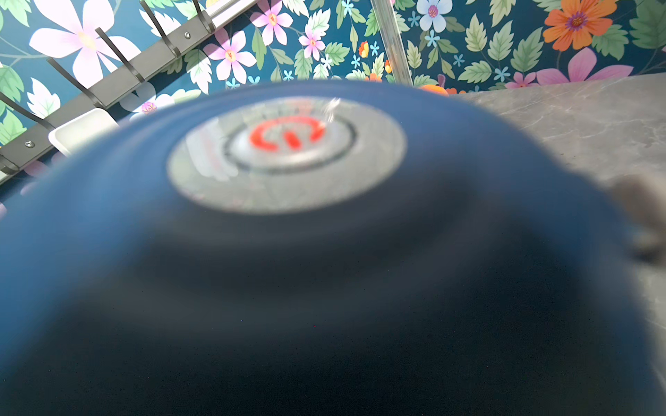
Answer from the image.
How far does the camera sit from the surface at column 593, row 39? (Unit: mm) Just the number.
407
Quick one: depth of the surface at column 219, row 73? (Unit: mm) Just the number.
479
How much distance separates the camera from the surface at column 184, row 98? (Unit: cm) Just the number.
46.0
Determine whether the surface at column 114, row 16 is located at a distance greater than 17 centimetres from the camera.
yes
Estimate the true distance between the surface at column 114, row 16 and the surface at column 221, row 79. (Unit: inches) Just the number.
6.8
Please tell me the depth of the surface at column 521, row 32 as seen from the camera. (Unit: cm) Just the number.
46.7
